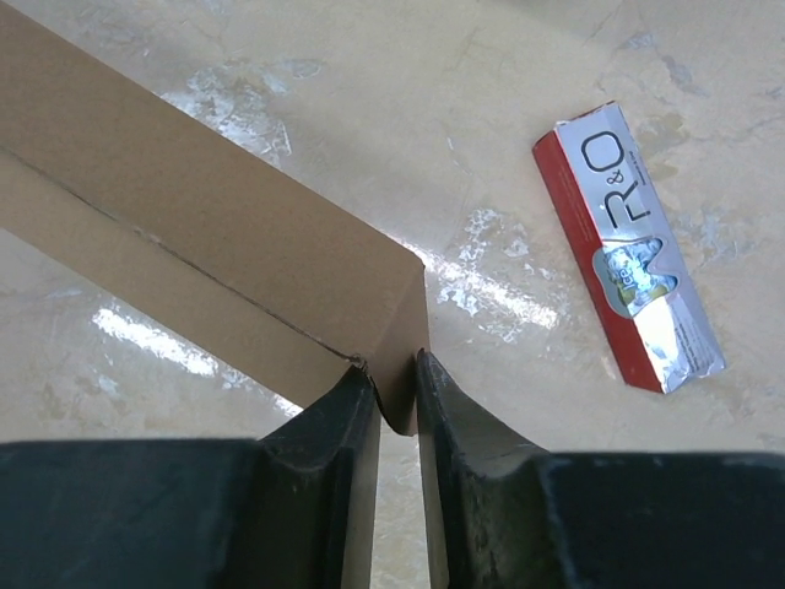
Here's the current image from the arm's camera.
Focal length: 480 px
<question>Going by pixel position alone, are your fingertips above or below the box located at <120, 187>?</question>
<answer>The fingertips appear below the box located at <120, 187> in the image.</answer>
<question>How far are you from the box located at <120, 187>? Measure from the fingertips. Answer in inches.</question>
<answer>Estimated at 3.7 in.</answer>
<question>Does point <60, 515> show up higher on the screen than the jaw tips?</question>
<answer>No.</answer>
